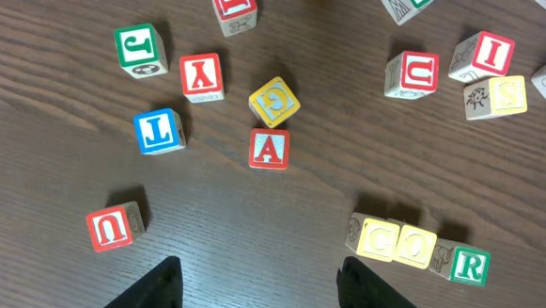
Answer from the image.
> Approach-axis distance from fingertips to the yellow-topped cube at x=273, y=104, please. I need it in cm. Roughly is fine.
16 cm
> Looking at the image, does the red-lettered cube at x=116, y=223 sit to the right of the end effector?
no
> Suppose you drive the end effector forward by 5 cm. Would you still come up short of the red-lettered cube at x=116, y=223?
yes
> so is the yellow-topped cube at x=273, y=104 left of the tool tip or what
no
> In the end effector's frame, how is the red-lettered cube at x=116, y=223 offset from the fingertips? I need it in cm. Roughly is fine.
left 11 cm, down 7 cm, forward 12 cm
